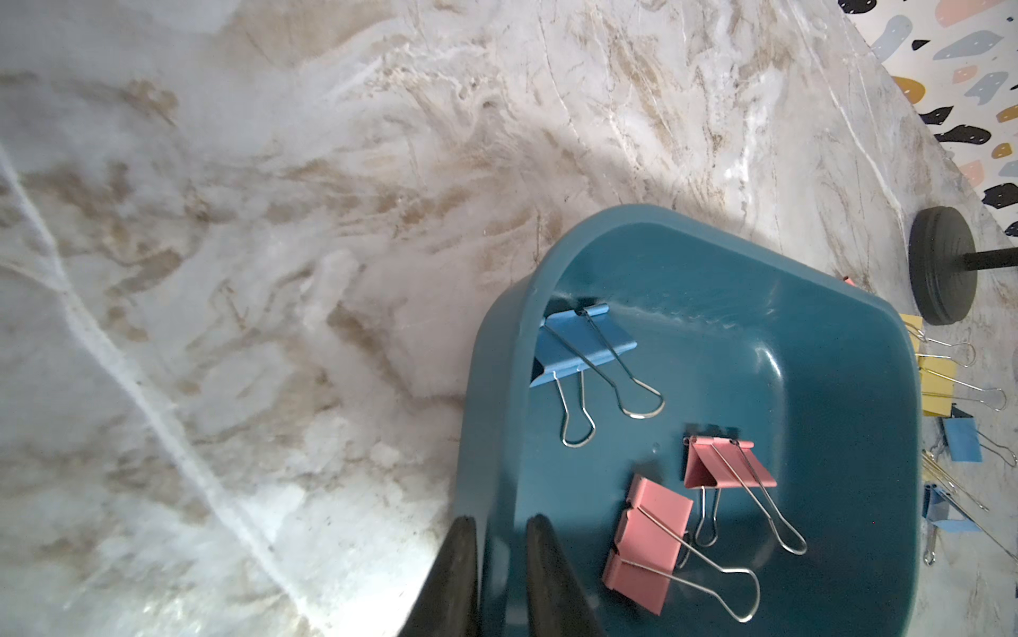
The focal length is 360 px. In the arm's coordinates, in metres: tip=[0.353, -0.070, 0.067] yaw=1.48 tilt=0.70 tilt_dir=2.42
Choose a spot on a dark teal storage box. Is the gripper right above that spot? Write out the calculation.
Dark teal storage box: at (825, 332)
Spot straight below the gripper: (442, 470)
Offset right in the image ≈ 0.201 m
Offset up in the image ≈ 0.055 m
Image right, in the arm's axes = (cos(yaw), sin(yaw)) = (cos(1.48), sin(1.48)) = (0.091, 0.996)
Image up, in the arm's axes = (-sin(yaw), cos(yaw)) = (-0.996, 0.091)
Move = offset right × image right + offset up × image up = 0.201 × (0.091, 0.996) + 0.055 × (-0.996, 0.091) = (-0.036, 0.205) m
Goal = tip + move = (0.353, -0.070) + (-0.036, 0.205) = (0.317, 0.135) m
Length of the move = √((-0.036)² + 0.205²) = 0.208 m
Lined up (within 0.02 m)? 0.208 ≥ 0.02, so no
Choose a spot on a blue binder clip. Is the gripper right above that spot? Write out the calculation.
Blue binder clip: at (562, 351)
Spot straight below the gripper: (442, 470)
Offset right in the image ≈ 0.044 m
Offset up in the image ≈ 0.045 m
Image right, in the arm's axes = (cos(yaw), sin(yaw)) = (cos(1.48), sin(1.48)) = (0.091, 0.996)
Image up, in the arm's axes = (-sin(yaw), cos(yaw)) = (-0.996, 0.091)
Move = offset right × image right + offset up × image up = 0.044 × (0.091, 0.996) + 0.045 × (-0.996, 0.091) = (-0.041, 0.048) m
Goal = tip + move = (0.353, -0.070) + (-0.041, 0.048) = (0.312, -0.022) m
Length of the move = √((-0.041)² + 0.048²) = 0.063 m
Lined up (within 0.02 m)? 0.063 ≥ 0.02, so no
